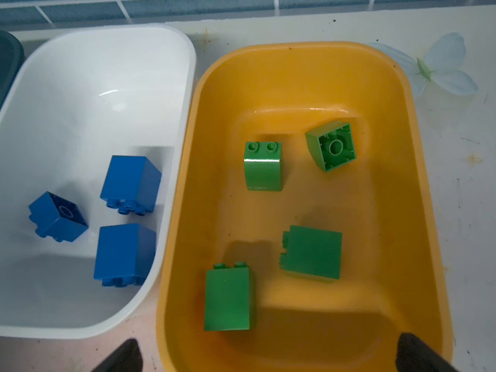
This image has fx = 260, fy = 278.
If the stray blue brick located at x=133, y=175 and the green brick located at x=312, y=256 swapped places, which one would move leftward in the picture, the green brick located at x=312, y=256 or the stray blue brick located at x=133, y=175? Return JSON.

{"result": "the green brick"}

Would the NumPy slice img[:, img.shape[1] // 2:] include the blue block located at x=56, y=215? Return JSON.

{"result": "no"}

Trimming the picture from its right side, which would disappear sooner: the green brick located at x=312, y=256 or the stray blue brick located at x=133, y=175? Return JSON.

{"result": "the green brick"}

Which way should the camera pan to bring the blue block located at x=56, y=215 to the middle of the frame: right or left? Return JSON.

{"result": "left"}

